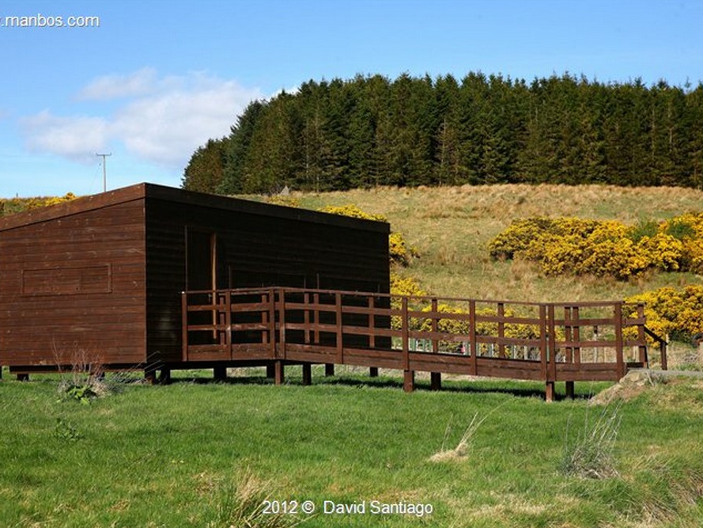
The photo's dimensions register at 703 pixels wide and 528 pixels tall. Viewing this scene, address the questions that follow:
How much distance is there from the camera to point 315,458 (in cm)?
1205

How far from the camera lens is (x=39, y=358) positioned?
2143cm

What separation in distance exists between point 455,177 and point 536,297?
30703 mm

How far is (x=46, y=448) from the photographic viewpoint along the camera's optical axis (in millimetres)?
11997

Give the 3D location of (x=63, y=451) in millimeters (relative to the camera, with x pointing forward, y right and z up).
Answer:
(11872, -3210, -2090)

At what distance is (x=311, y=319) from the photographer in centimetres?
2494

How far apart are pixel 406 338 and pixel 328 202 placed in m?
52.5

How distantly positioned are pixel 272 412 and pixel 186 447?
129 inches

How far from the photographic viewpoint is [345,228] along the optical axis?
2641 centimetres

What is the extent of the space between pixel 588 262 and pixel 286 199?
84.8 ft

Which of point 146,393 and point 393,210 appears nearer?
point 146,393

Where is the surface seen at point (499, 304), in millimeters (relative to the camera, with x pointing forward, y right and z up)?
(20407, 2834, -773)

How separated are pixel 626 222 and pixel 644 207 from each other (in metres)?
6.06

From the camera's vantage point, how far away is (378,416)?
15.7m

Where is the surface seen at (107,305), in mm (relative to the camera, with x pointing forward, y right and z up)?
(20685, -4748, -799)

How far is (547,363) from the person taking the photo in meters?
19.0

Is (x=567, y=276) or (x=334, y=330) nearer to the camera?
(x=334, y=330)

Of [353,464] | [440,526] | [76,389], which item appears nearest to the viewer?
[440,526]

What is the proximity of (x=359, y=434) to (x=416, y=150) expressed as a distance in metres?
65.5

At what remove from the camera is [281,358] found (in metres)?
20.5

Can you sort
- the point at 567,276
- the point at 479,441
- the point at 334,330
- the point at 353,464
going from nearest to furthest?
the point at 353,464, the point at 479,441, the point at 334,330, the point at 567,276

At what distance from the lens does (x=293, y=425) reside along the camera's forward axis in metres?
14.4

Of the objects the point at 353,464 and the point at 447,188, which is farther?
the point at 447,188
